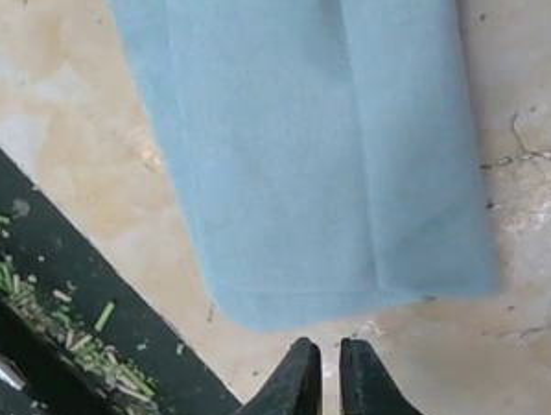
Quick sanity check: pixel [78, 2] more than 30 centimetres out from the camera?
no
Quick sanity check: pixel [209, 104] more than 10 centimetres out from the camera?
yes
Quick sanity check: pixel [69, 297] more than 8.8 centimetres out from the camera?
yes
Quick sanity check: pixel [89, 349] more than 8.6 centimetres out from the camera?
yes
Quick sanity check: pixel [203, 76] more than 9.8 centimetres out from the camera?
yes
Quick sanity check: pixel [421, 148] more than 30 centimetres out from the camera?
no
